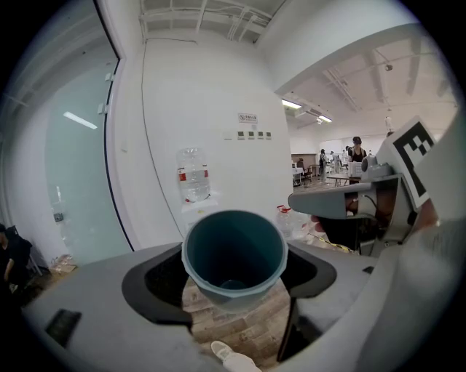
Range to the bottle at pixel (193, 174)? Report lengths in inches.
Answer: ~33.1 inches
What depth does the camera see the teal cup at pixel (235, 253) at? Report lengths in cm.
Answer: ~10.5 centimeters
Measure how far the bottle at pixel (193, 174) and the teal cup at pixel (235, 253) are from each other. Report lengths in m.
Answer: ~0.823 meters
